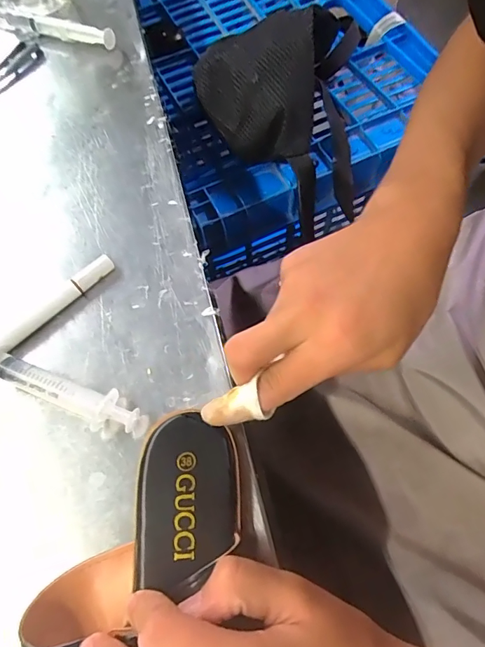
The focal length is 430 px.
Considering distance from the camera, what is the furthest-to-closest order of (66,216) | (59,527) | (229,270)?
1. (229,270)
2. (66,216)
3. (59,527)

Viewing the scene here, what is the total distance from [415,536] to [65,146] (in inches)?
17.49

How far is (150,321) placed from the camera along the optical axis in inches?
12.13

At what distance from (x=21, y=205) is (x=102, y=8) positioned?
27.4 cm

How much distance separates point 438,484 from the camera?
324mm

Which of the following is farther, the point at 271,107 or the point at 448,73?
the point at 271,107

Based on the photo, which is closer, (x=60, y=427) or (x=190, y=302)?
(x=60, y=427)

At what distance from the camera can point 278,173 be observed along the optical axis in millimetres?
508

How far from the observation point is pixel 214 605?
183 mm

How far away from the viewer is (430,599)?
0.30m

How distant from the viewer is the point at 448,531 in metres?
0.32

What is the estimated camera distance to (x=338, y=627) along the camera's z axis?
0.18m

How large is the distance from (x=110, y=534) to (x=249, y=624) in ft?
0.33

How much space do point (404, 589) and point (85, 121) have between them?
0.47 m

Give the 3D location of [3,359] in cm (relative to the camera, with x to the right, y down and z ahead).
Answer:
(-15.0, 2.3, 28.0)

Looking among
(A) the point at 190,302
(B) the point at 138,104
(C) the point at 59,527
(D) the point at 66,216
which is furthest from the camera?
(B) the point at 138,104

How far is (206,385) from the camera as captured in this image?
282mm

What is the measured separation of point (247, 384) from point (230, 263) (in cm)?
34.5

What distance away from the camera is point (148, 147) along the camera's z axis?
38.7 cm

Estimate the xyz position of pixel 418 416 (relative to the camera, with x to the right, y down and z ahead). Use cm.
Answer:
(15.0, 8.0, 35.7)

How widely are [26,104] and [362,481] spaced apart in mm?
465

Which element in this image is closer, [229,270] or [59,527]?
[59,527]

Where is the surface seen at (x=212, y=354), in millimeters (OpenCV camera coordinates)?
(-20, 21, 291)
